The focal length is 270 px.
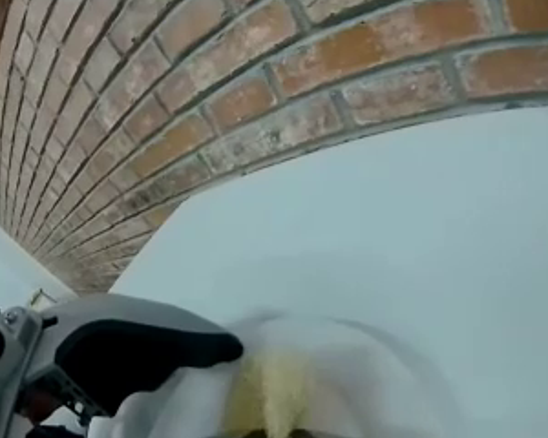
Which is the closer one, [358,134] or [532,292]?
[532,292]

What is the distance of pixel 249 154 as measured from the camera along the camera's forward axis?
0.42 meters

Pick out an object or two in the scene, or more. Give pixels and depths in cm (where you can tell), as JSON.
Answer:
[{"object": "plate", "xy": [360, 369], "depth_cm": 11.0}, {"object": "yellow sponge", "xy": [274, 376]}]

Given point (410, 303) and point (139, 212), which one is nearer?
point (410, 303)

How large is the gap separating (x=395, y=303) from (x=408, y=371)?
1.55 inches

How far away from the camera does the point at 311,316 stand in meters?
0.15

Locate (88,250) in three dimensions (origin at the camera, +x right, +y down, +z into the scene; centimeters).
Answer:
(-77.5, 9.7, 103.6)

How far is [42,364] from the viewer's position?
9.5cm

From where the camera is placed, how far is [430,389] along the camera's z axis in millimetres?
88

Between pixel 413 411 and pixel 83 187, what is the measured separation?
0.86m

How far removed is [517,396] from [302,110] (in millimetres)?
345

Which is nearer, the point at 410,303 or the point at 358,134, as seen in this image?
the point at 410,303

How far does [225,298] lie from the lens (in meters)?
0.21

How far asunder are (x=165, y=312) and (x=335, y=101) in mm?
294

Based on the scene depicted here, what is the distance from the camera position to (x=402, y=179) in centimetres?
22.4

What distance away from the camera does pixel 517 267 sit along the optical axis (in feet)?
0.36

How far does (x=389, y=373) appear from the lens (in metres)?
0.10

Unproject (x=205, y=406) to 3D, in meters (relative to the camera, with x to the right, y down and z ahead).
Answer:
(-0.040, 0.102, 0.127)
